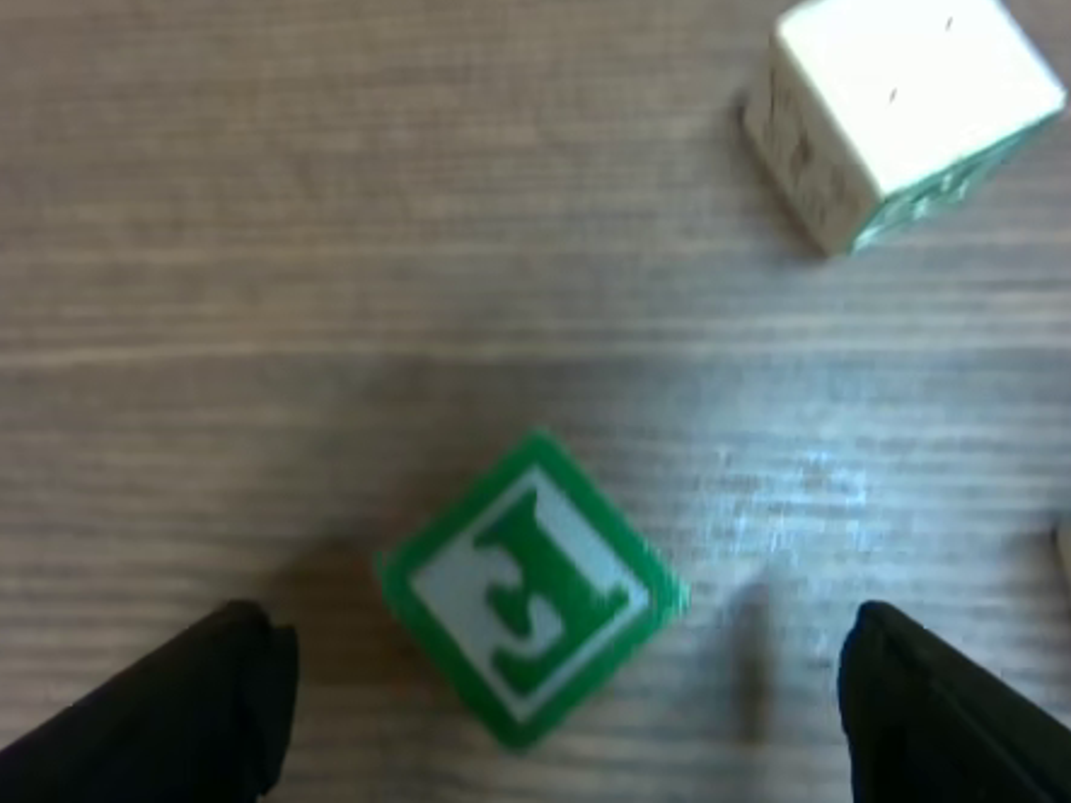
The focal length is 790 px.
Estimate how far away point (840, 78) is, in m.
0.113
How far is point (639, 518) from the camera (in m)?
0.131
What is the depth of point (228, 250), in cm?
14.9
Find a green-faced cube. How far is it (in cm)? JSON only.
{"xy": [528, 586], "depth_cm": 10.1}
